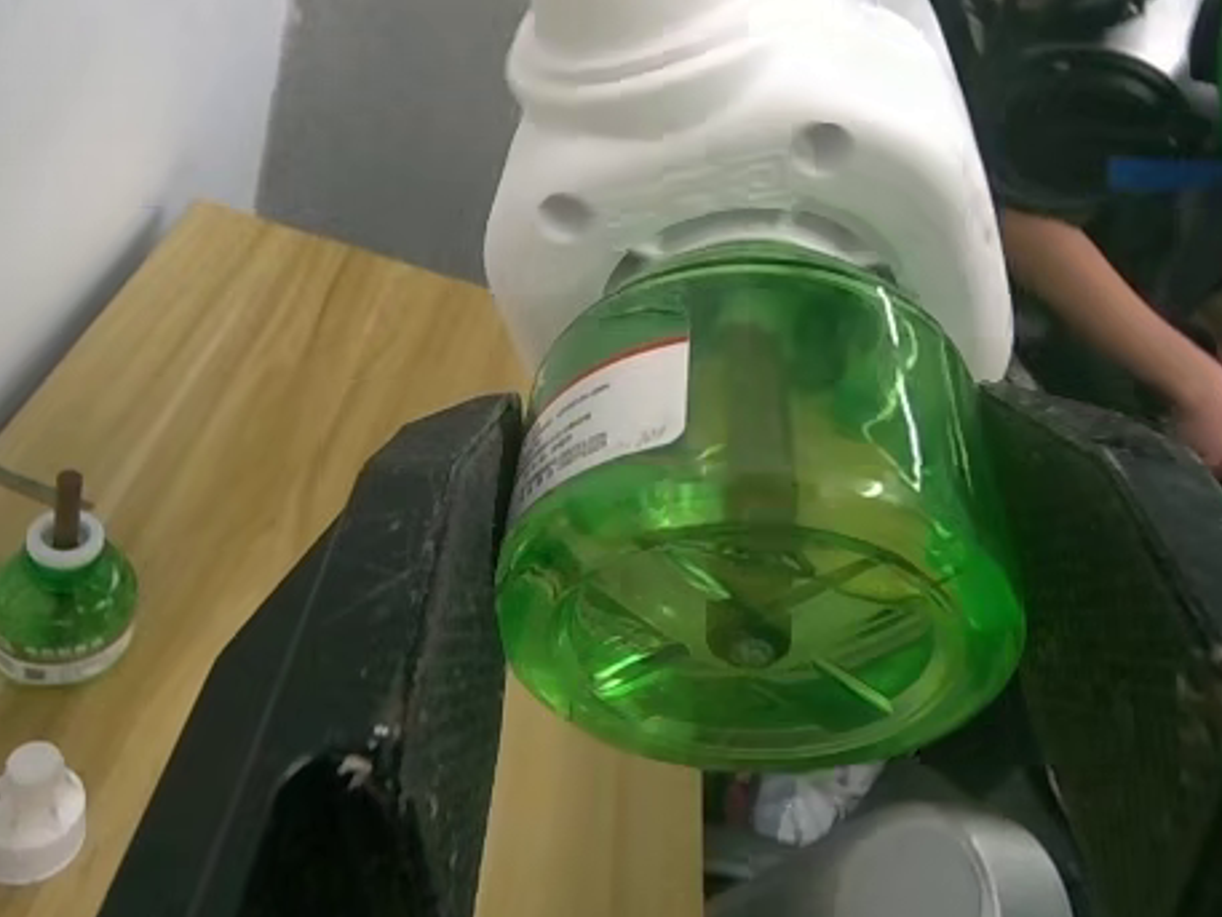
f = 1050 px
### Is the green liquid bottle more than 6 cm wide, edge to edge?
No

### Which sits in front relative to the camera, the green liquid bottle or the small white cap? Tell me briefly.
The green liquid bottle, by the look of it.

